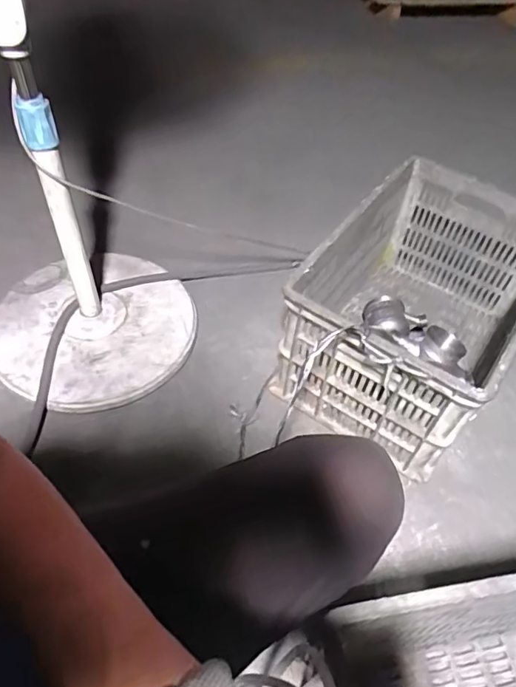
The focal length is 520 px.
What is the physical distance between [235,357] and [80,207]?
21.68 inches

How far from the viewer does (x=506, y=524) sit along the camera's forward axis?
0.824 meters

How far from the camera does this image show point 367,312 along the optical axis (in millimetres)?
977

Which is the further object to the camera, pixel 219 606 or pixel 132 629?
pixel 219 606

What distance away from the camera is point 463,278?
1046 millimetres

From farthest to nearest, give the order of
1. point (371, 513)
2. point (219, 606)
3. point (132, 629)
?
point (371, 513) → point (219, 606) → point (132, 629)

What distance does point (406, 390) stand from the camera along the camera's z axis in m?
0.734

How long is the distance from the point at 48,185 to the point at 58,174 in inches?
0.80

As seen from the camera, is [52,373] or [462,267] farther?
[462,267]

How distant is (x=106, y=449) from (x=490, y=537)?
2.030ft

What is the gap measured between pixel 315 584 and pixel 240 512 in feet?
0.251

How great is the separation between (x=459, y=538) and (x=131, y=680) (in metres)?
0.702

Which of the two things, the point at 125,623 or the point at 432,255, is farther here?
the point at 432,255

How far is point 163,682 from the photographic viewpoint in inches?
8.75

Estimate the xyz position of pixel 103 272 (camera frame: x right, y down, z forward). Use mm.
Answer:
(-304, -140, 1027)

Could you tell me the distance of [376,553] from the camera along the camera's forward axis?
1.370ft

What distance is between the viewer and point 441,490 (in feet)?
2.781

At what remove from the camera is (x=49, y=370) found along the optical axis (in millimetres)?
903

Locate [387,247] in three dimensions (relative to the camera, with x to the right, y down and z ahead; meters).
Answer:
(0.266, -0.198, 1.084)

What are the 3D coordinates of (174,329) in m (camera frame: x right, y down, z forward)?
(-0.157, -0.025, 0.977)

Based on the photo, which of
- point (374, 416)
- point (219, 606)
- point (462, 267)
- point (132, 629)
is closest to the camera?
point (132, 629)

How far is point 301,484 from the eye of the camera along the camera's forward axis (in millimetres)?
395

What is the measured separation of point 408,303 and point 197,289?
445 millimetres
